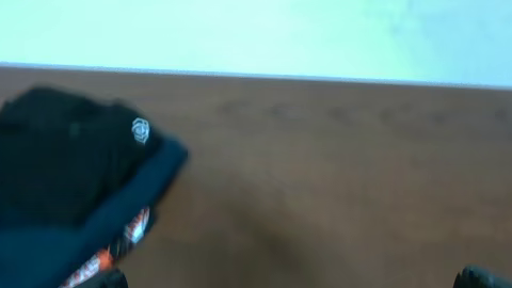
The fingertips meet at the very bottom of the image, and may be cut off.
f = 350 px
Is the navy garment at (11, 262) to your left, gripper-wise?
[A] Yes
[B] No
A
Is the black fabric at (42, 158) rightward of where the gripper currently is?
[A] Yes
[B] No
B
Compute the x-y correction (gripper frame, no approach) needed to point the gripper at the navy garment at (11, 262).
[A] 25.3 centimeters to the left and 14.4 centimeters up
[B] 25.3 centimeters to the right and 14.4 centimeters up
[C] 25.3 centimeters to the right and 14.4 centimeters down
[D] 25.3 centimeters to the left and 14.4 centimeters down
D
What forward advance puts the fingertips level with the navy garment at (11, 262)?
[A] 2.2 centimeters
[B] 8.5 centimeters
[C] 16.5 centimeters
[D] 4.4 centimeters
C
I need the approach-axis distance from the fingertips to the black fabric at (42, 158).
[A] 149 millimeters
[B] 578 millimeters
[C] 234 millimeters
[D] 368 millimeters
C
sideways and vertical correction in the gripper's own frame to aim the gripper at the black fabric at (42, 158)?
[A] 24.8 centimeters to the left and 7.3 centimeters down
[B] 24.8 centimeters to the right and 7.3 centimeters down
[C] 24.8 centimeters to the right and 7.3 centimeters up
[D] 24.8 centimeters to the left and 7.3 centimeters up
A
